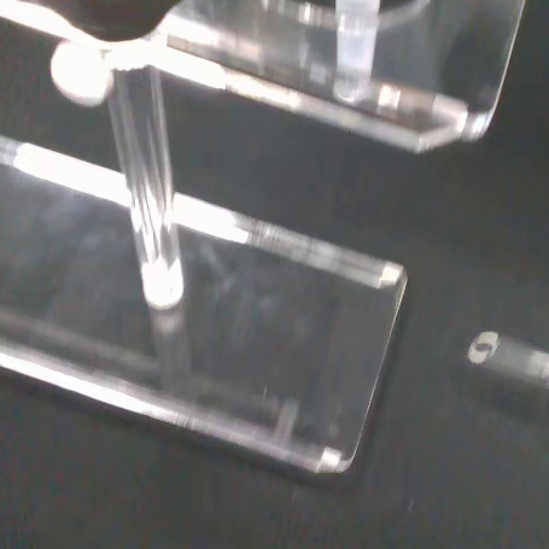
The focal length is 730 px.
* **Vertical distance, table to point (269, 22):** 7 inches
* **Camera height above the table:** 11 inches
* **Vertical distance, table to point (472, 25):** 7 inches
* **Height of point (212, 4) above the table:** 7 inches
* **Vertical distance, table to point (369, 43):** 7 inches
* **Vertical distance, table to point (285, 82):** 7 inches
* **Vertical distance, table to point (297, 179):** 0 inches
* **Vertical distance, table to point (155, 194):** 3 inches
